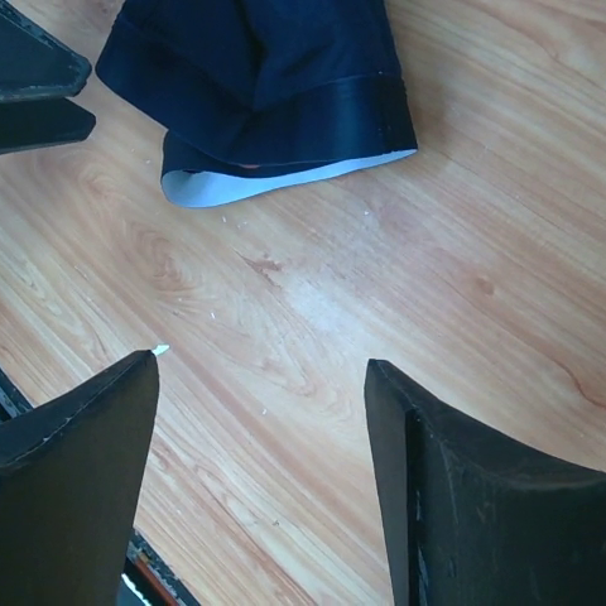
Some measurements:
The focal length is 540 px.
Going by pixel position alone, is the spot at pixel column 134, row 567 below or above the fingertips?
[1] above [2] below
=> [2]
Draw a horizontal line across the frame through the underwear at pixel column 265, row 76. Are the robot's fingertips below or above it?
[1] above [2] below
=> [2]
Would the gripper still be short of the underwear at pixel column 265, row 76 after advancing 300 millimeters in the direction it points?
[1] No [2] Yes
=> [1]
